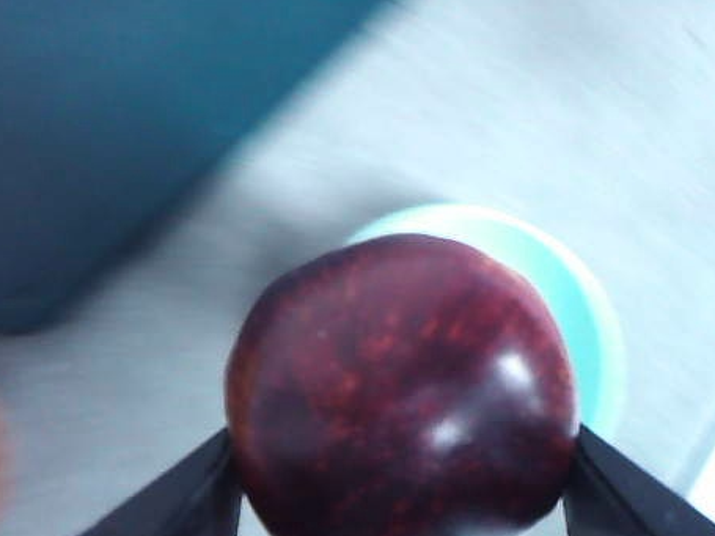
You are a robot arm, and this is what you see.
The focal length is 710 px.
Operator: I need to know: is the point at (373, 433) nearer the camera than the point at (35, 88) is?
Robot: yes
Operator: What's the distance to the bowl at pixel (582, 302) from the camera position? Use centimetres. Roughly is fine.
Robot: 30
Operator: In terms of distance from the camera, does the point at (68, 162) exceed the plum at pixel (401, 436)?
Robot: yes
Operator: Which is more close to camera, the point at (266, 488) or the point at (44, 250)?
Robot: point at (266, 488)
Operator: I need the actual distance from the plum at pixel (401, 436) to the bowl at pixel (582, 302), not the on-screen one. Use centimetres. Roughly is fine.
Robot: 22
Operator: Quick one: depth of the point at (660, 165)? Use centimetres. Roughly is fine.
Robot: 37
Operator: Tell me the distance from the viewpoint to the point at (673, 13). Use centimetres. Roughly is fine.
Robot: 39
